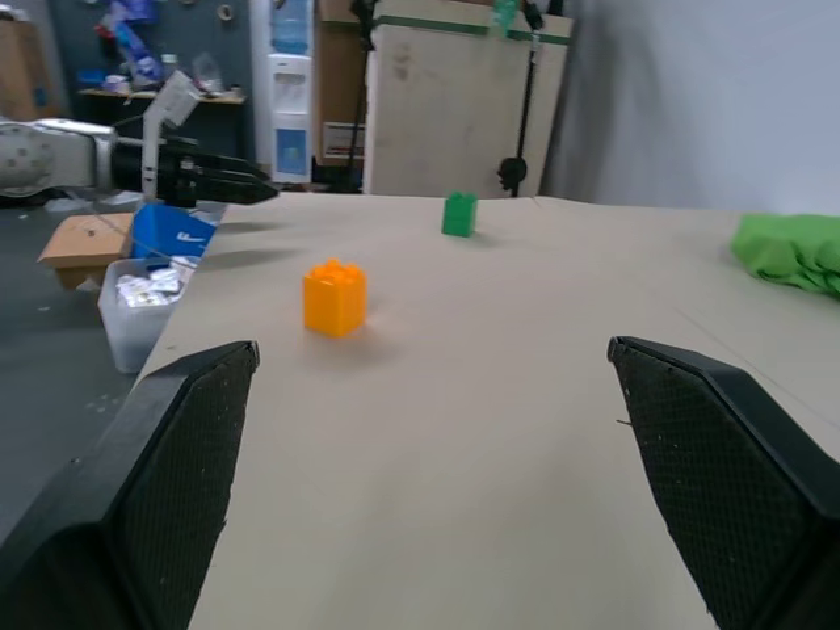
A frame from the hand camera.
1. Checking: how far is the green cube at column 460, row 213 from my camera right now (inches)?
22.4
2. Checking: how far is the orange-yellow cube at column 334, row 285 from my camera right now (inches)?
13.3
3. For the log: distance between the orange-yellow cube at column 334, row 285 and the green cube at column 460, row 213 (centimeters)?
26.9
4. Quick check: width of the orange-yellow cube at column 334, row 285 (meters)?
0.042
